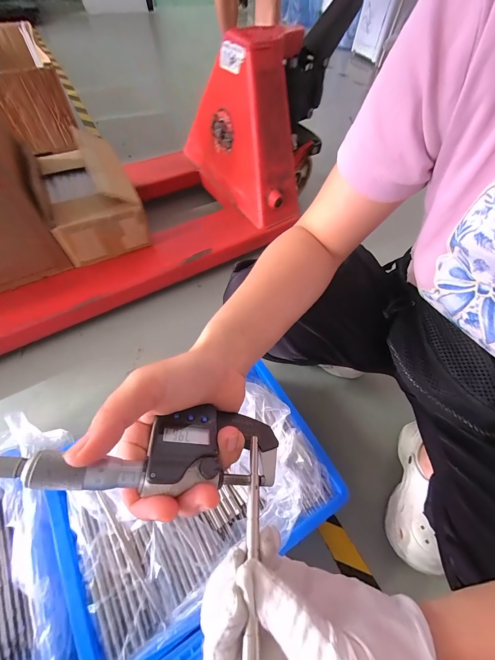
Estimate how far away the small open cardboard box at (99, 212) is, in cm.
69.6
